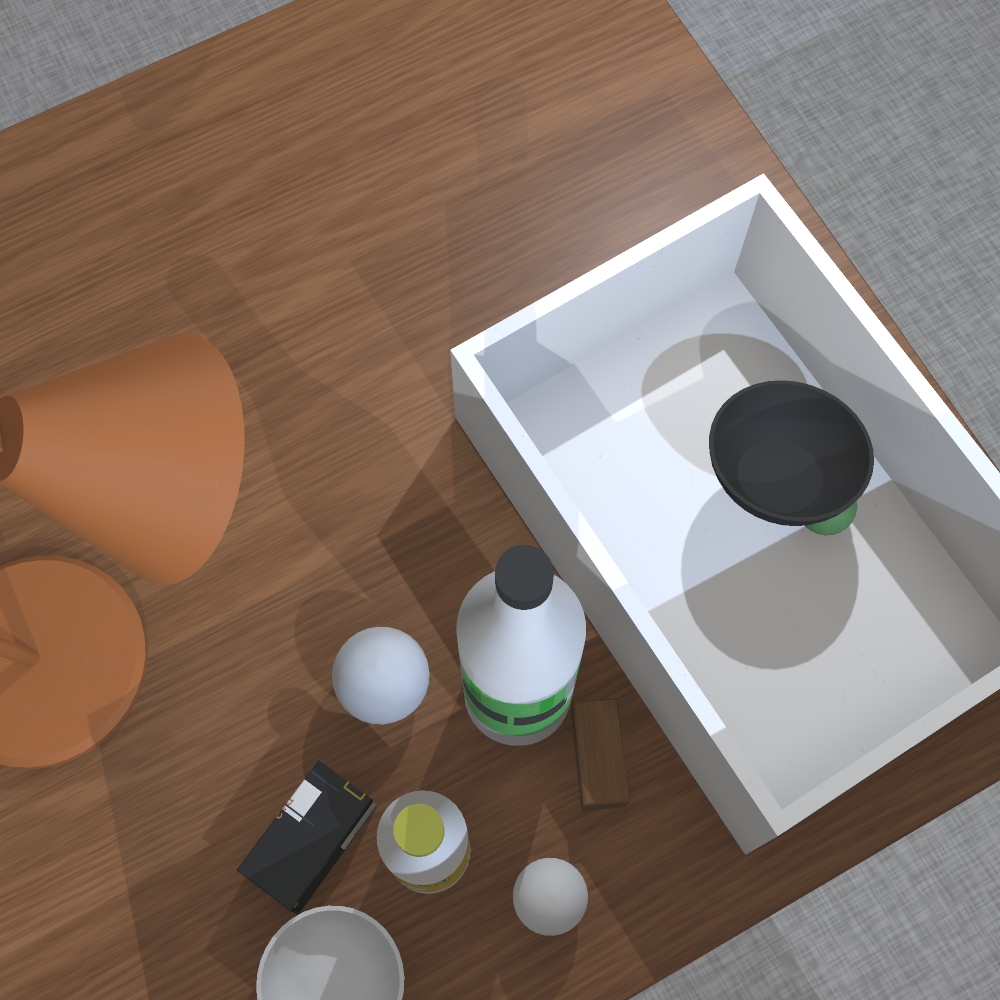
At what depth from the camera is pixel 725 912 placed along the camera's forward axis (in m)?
0.96

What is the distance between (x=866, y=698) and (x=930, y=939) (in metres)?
0.99

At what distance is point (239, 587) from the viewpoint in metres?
1.03

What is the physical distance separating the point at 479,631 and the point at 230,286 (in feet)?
1.45

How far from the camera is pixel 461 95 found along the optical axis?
117.3 cm

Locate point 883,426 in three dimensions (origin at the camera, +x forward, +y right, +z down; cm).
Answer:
(102.5, 27.6, -5.3)

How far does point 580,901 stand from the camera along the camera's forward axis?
0.92 m

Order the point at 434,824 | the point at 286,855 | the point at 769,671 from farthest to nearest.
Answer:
the point at 769,671 → the point at 286,855 → the point at 434,824

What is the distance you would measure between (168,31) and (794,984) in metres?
1.73

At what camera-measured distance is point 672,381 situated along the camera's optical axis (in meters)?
1.08

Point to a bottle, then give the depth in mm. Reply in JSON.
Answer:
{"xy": [520, 648], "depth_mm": 790}

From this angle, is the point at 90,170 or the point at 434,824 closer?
the point at 434,824

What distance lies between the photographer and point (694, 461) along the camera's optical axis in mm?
1064

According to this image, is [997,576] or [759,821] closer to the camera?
[759,821]

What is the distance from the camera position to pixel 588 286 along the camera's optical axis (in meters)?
0.98

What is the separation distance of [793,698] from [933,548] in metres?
0.16

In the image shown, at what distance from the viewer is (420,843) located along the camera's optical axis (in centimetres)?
84.5

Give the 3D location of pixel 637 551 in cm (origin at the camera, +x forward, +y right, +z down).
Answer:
(104.1, 10.0, 3.8)
